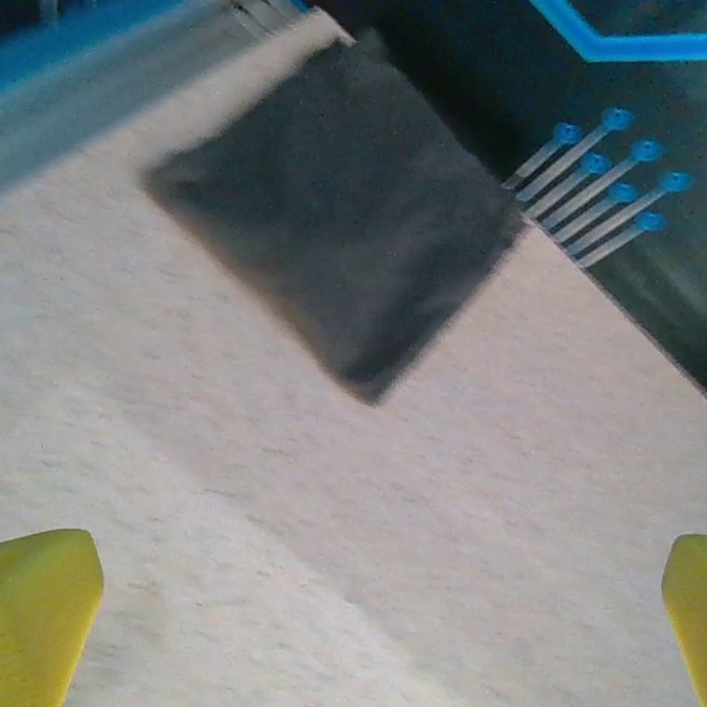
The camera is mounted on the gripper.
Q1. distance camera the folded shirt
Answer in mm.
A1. 408

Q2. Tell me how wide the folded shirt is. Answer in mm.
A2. 217

